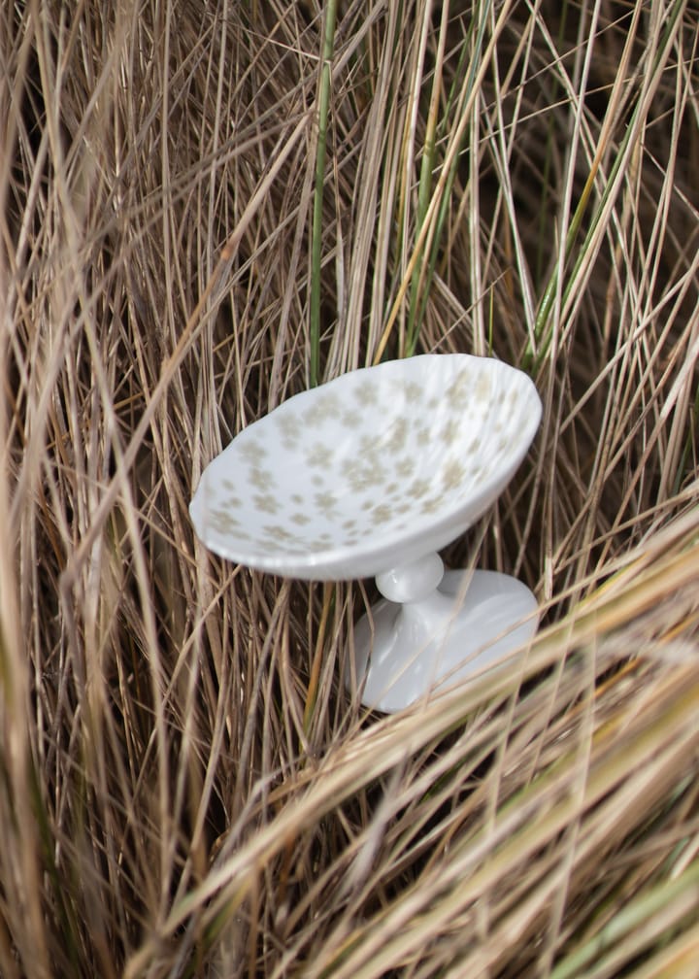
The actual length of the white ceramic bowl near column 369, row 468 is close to 0.119 m.
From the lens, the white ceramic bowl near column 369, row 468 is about 0.472 m away.
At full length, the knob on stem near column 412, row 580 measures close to 0.023 m.
